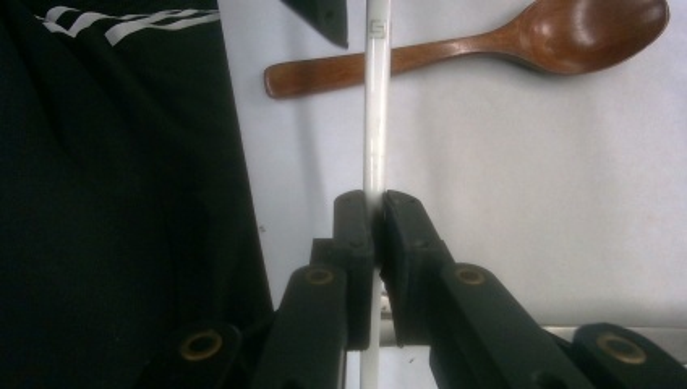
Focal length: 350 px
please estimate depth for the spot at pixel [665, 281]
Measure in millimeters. Roughly 169 millimeters.
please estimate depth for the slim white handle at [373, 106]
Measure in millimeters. Roughly 83 millimeters.
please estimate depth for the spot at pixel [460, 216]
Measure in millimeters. Roughly 168 millimeters.
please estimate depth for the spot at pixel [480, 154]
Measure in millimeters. Roughly 169 millimeters.
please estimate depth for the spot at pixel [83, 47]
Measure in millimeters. Roughly 201 millimeters.
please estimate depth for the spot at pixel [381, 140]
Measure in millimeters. Roughly 86 millimeters.
